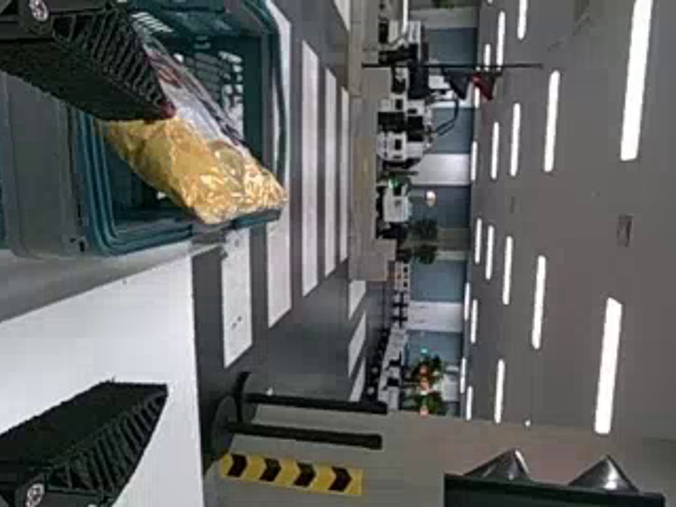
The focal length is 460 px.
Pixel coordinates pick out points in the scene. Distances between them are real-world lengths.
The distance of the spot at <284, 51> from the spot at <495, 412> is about 7.70 m.
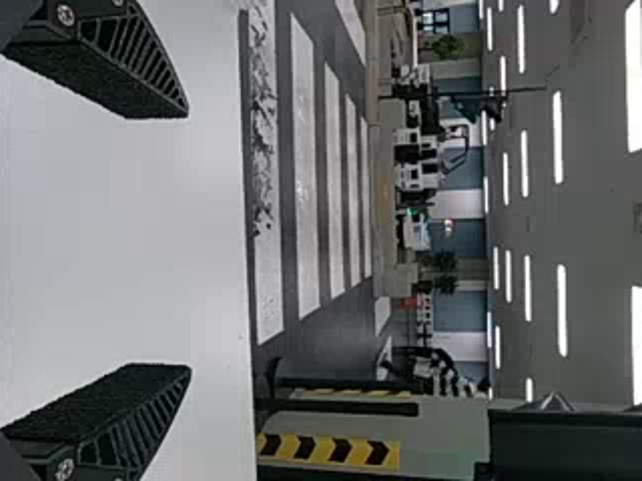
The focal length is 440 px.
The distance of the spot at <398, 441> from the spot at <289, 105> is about 2.27 m.
